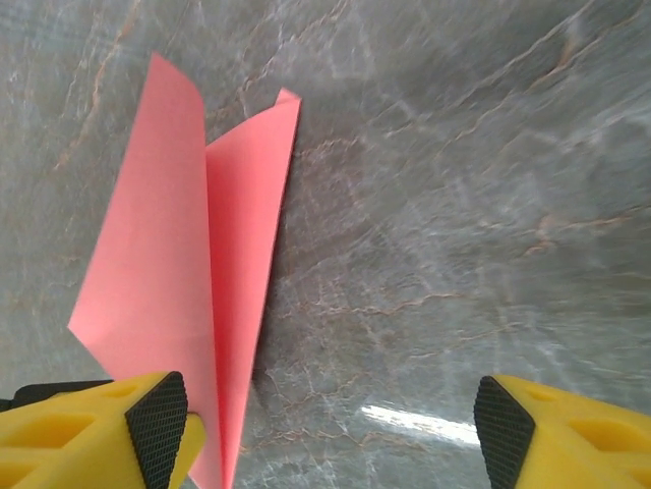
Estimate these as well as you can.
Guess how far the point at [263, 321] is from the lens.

20.2 cm

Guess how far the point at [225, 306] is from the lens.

20.7 cm

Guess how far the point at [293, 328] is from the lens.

19.0 cm

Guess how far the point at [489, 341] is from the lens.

13.6 cm

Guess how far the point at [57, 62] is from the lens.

31.6 cm

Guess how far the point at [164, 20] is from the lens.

22.6 cm

